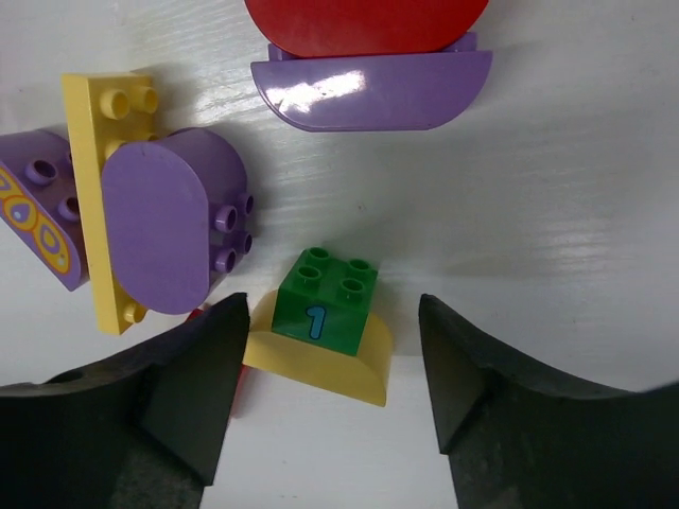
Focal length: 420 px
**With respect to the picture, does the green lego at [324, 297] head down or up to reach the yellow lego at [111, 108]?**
Up

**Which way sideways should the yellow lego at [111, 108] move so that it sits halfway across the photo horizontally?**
Right

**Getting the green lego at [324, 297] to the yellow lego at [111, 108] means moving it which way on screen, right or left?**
Left

